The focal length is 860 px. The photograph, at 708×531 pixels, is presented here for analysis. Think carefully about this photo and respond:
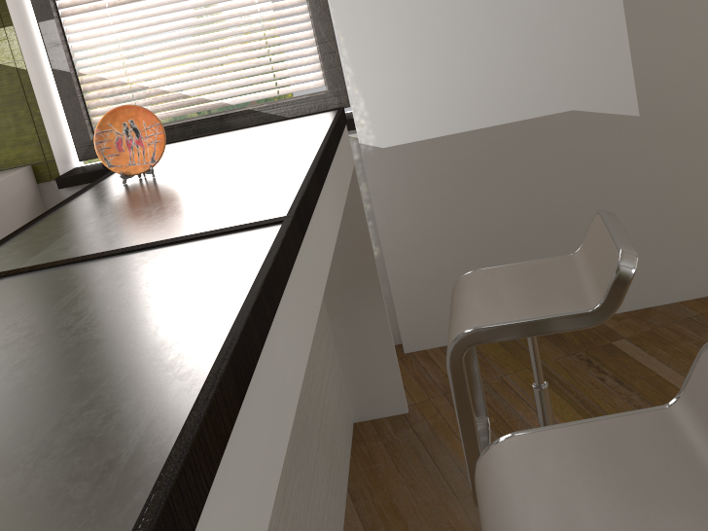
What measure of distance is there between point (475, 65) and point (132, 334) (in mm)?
2508

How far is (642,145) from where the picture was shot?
3365 millimetres

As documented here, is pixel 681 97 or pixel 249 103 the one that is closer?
pixel 681 97

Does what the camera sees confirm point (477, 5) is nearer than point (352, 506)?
No

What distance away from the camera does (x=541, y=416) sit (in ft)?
6.89

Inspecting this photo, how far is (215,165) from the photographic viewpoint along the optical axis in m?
2.22

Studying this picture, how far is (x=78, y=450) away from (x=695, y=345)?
281 cm

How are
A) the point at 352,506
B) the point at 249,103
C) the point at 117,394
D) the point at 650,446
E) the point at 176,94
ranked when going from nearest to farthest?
1. the point at 117,394
2. the point at 650,446
3. the point at 352,506
4. the point at 176,94
5. the point at 249,103

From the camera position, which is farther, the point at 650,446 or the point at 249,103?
the point at 249,103

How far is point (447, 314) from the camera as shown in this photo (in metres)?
3.62

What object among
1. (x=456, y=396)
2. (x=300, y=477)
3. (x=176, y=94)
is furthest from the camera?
(x=176, y=94)

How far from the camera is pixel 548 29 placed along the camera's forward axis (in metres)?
3.25

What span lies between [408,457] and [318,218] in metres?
1.33

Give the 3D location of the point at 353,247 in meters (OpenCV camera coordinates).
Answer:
(0.00, -0.06, 2.99)

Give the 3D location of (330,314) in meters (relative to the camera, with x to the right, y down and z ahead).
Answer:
(-0.08, 0.17, 3.06)

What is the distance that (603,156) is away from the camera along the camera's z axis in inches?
133

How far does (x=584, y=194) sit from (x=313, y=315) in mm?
2209

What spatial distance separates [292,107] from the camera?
365 cm

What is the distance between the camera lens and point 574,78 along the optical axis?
330 centimetres

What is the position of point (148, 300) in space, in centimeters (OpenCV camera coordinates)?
(-28, 5, 118)

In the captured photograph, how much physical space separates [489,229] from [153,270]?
2335 mm

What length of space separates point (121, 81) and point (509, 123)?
65.0 inches

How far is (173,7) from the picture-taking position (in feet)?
11.8
